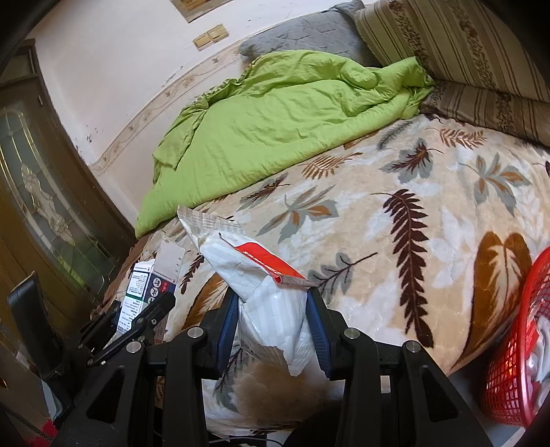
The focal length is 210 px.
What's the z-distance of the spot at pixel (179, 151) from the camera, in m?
Its depth is about 0.702 m.
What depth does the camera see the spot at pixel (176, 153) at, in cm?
It's 70.9 cm away.
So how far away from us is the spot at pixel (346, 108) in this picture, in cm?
Its depth is about 58.4 cm.
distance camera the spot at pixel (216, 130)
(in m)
Close to 0.679 m.
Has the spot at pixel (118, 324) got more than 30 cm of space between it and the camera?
no
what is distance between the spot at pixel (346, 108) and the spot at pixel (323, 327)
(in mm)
Around 728 mm, point to point.
